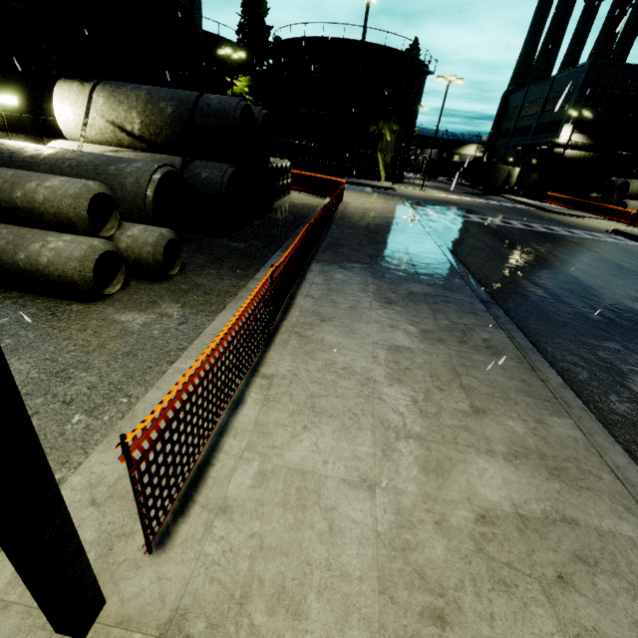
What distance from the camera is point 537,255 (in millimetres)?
13414

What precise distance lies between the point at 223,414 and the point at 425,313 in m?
4.36

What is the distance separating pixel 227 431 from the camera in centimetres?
318

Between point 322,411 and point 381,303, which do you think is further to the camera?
point 381,303

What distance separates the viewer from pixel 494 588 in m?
2.26

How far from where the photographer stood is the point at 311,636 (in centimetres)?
192

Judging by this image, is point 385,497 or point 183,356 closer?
point 385,497

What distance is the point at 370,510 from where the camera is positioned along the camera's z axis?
2.64 m

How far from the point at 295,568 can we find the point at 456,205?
2926 cm

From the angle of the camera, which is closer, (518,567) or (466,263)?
(518,567)

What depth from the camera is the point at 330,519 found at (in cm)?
254

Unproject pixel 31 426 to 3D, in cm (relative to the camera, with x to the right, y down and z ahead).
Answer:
(-111, 41, 123)

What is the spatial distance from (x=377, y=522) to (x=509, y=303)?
7275 mm

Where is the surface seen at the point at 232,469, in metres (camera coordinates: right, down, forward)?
(-0.76, 1.33, 2.82)

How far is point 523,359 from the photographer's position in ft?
16.9

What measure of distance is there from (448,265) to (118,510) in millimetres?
9314

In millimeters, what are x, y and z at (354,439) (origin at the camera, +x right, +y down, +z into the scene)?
(365, 1238, 3287)

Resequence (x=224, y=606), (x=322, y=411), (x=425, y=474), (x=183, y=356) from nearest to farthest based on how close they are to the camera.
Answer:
1. (x=224, y=606)
2. (x=425, y=474)
3. (x=322, y=411)
4. (x=183, y=356)

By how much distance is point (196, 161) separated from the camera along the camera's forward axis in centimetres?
931

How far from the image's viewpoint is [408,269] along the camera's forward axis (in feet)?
28.2

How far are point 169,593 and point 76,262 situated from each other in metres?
4.81

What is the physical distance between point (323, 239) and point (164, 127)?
561 centimetres

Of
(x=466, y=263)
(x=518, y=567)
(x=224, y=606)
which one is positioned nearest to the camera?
(x=224, y=606)
